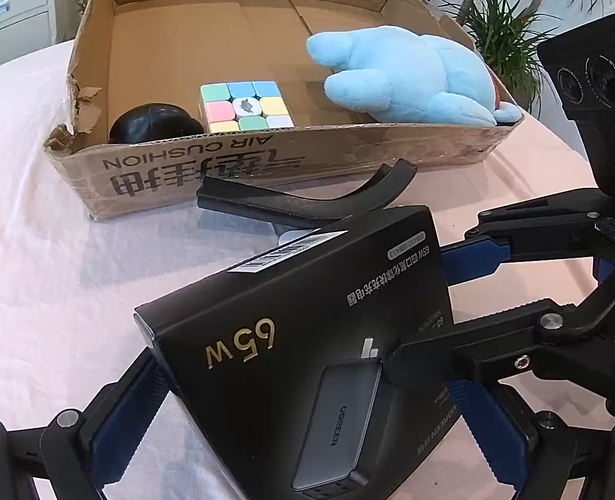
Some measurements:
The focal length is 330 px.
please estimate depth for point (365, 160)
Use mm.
236mm.
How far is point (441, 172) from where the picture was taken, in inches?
12.0in.
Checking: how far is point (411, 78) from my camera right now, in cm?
23.0cm.
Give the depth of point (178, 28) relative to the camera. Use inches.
10.8in.
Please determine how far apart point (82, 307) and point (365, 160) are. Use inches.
8.4in.
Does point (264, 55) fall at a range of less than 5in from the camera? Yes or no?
No.
